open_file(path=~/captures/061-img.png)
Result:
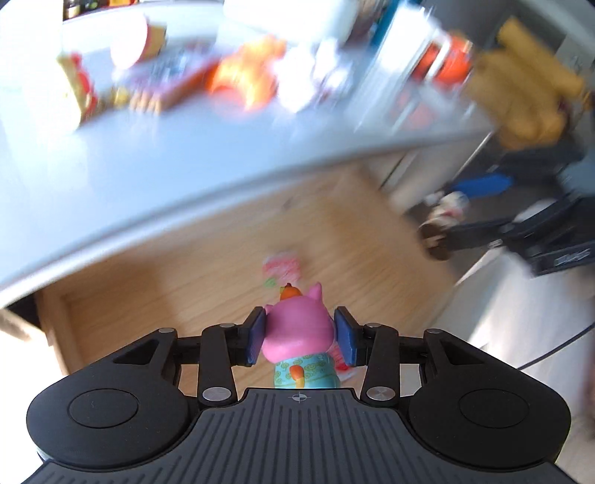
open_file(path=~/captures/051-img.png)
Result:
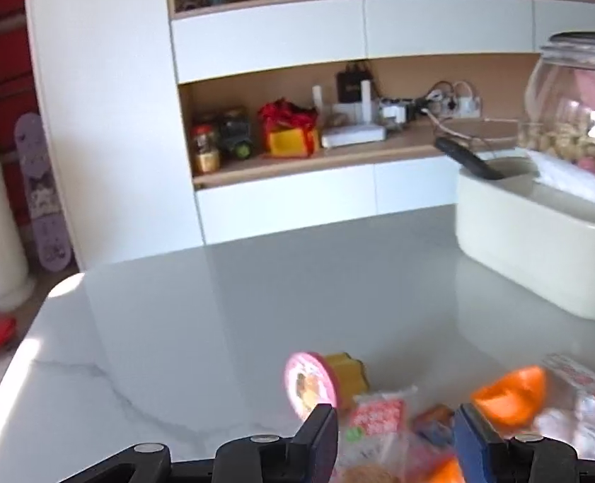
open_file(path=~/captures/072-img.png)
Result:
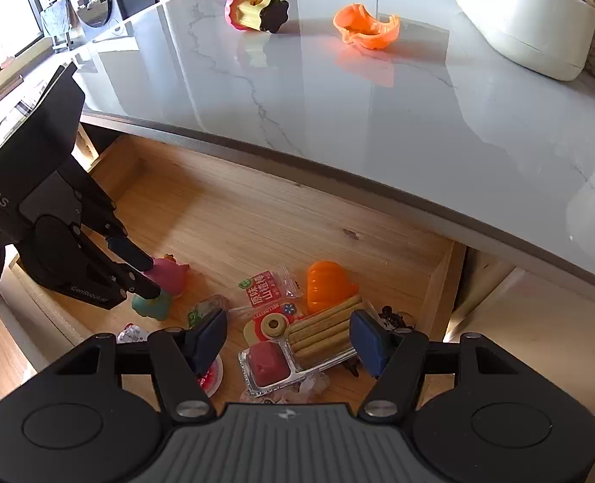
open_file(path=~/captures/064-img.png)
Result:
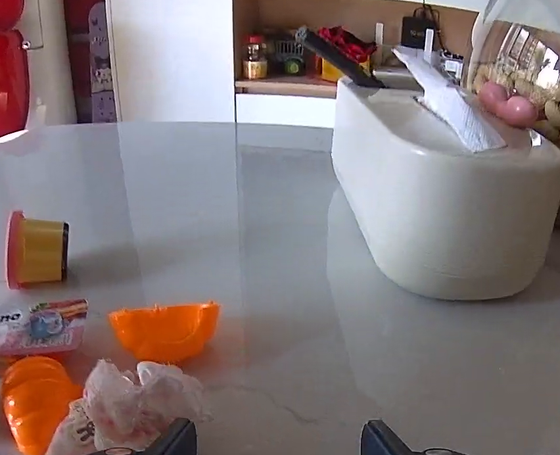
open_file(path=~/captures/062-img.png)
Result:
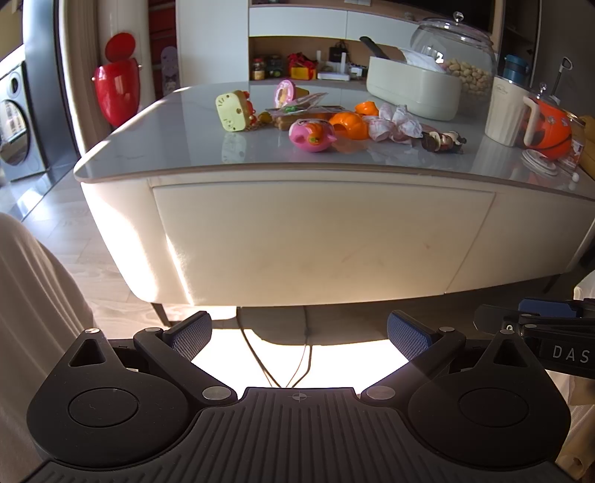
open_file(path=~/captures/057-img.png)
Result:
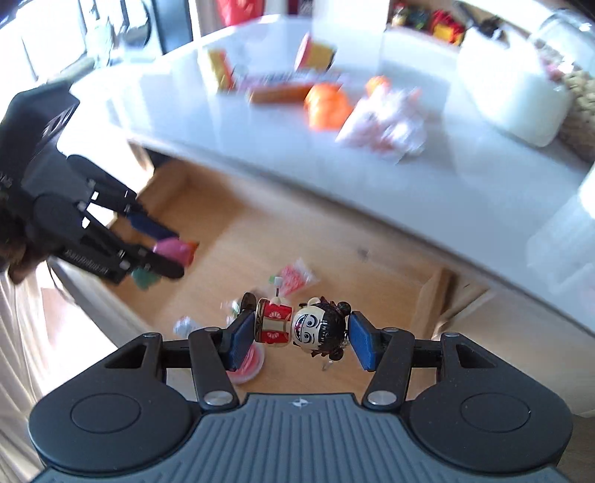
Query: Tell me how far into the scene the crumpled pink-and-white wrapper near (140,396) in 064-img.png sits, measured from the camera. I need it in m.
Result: Roughly 0.170 m
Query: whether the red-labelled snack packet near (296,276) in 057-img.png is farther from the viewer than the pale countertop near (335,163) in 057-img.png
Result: Yes
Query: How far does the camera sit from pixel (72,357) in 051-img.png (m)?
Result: Roughly 0.518 m
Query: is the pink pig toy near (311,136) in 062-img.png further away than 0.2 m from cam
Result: Yes
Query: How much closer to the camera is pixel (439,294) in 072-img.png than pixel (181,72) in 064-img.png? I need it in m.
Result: 1.291 m
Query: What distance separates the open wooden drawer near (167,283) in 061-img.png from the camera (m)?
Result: Roughly 0.274 m
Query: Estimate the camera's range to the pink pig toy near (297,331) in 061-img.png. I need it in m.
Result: Roughly 0.124 m
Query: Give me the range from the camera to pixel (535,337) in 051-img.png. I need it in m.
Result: Roughly 0.427 m
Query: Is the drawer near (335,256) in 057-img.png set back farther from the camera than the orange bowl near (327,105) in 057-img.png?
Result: Yes
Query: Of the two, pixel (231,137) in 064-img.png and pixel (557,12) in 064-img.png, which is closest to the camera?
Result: Pixel (557,12) in 064-img.png
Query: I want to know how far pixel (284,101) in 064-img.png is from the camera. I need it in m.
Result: Roughly 1.483 m
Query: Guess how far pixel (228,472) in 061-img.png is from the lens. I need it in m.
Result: Roughly 0.037 m
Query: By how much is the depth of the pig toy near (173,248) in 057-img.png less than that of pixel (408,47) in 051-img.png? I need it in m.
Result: 1.314 m
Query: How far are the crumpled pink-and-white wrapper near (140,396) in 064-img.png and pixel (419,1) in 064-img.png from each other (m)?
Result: Roughly 1.407 m
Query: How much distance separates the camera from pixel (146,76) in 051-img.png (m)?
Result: Roughly 1.454 m
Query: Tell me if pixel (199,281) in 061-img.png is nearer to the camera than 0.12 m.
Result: No
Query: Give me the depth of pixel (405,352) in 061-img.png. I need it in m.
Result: Roughly 0.088 m
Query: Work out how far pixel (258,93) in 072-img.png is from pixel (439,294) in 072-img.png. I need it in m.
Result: Roughly 0.194 m
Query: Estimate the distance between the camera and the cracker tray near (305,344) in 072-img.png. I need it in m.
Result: Roughly 0.228 m
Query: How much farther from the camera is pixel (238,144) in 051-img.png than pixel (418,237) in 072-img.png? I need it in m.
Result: 1.448 m
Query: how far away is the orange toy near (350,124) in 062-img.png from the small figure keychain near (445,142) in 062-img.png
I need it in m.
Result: Roughly 0.126 m
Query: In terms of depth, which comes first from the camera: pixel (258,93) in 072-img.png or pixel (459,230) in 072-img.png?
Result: Pixel (459,230) in 072-img.png
